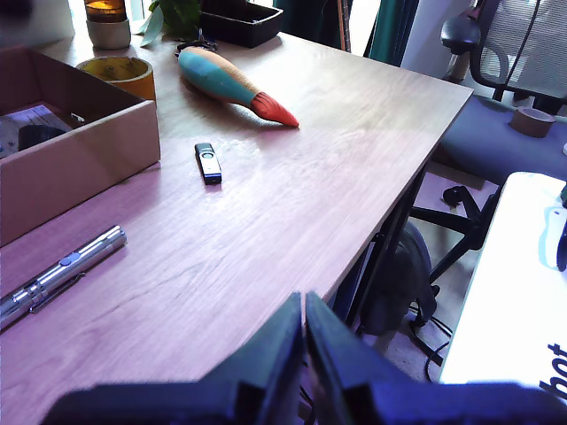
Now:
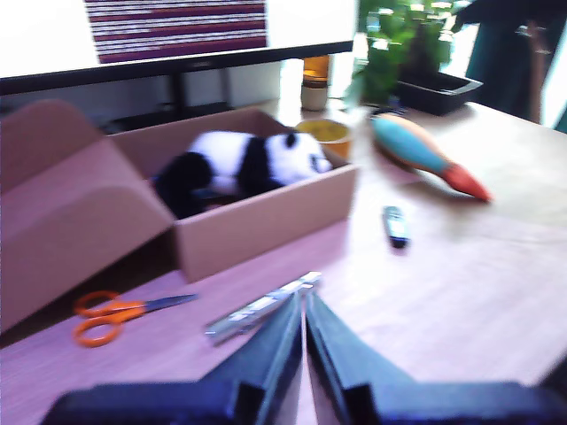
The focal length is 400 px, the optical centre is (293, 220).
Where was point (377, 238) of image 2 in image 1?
[191, 178]
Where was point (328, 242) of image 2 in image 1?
[135, 191]
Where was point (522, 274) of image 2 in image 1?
[326, 188]
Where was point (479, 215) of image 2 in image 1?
[289, 141]
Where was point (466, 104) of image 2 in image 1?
[277, 36]
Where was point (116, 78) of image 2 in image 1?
out of view
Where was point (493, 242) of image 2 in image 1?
[302, 164]
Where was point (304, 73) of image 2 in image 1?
[88, 5]
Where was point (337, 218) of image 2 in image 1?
[147, 163]
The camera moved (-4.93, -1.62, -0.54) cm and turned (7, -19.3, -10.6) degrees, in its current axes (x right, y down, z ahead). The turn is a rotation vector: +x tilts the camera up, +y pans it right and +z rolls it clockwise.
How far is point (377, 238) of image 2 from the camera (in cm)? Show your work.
Same point in image 1: (191, 178)
Lens distortion: small
With the camera's turn undone = (191, 178) rotated by (-7, 19.3, 10.6) degrees = (332, 222)
Disparity in x = 332 - 377 = -45 px
Pixels from centre = 332 - 293 = 39 px
Depth = (focal length × move right - pixels from centre × move ahead) / disparity = (400 × (-4.93) - 39 × (-0.54)) / (-45) = (-1972 - (-21.06)) / (-45) = -1950.94 / (-45) = 43.4 cm
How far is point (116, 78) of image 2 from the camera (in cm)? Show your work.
Same point in image 1: out of view, so can't triangulate
Depth by eye ≈ 49.1 cm
